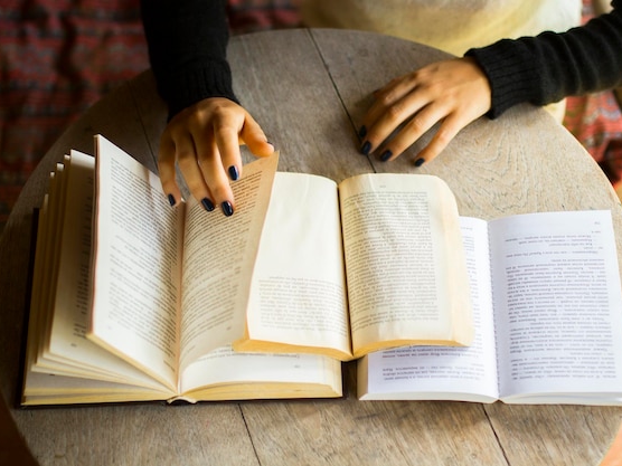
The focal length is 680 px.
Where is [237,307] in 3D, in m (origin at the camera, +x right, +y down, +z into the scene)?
(-0.07, 0.07, 0.63)

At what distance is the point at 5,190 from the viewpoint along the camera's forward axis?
1.25m

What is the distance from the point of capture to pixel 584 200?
0.86m

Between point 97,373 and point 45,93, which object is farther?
point 45,93

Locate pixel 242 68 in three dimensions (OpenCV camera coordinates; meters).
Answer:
(-0.10, -0.24, 0.99)

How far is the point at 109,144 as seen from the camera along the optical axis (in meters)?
0.71

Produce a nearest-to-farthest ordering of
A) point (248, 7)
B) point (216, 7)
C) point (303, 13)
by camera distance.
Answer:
point (216, 7), point (303, 13), point (248, 7)

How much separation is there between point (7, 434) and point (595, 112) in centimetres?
132

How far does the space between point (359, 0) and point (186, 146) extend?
1.49ft

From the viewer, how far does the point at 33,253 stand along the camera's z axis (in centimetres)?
82

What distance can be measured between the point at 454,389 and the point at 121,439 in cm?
35

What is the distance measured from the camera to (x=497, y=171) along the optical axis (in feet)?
2.90

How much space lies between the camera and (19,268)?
0.81m

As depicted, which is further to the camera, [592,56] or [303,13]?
[303,13]

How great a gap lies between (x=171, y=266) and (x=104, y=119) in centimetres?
31

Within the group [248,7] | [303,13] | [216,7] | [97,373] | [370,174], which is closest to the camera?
[97,373]

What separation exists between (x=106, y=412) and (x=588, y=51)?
2.56 ft

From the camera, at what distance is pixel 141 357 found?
2.09ft

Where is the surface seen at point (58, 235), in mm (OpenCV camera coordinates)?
(-262, 2, 709)

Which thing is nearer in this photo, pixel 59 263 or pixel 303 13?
pixel 59 263

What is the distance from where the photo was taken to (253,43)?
1015mm

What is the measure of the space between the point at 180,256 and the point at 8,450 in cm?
85

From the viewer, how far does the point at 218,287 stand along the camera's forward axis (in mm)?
668
